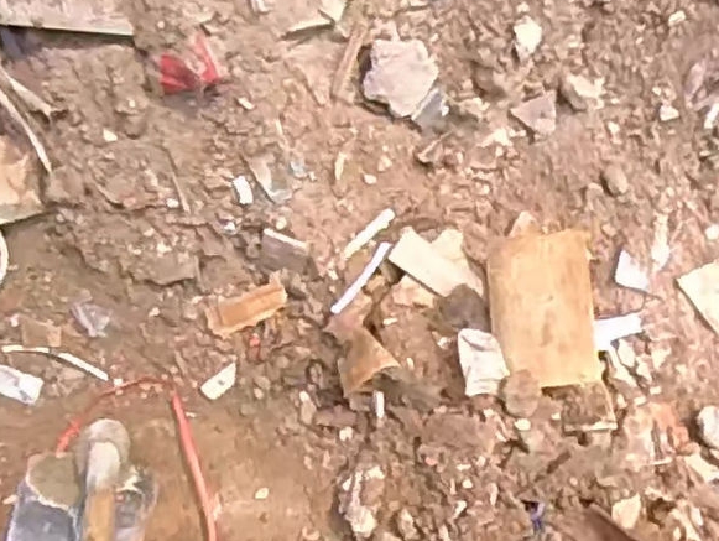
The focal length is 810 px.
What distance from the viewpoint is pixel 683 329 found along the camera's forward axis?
3.504 ft

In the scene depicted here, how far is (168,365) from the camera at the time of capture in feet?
3.745

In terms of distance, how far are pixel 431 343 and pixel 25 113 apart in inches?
21.93

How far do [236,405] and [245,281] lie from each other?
176 mm

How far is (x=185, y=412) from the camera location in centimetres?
113.7

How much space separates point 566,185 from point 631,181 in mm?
88

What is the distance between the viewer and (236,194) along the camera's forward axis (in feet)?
3.494

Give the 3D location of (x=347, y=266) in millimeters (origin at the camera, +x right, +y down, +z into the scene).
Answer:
(-16, -5, 1102)

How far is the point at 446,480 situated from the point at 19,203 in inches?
24.69

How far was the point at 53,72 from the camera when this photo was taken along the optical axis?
961 mm

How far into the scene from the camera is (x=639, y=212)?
3.605 ft

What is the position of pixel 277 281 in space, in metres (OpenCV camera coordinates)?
(-0.111, 0.016, 1.121)

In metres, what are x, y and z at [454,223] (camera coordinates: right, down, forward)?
(0.134, -0.066, 1.142)

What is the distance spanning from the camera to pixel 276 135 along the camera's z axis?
104.5cm

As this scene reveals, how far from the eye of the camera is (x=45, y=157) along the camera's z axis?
0.982 m

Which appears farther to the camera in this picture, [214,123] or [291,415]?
[291,415]

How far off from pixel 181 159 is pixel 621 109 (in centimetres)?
58.9

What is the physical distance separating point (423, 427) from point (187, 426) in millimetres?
341

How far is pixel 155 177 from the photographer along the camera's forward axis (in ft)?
3.395
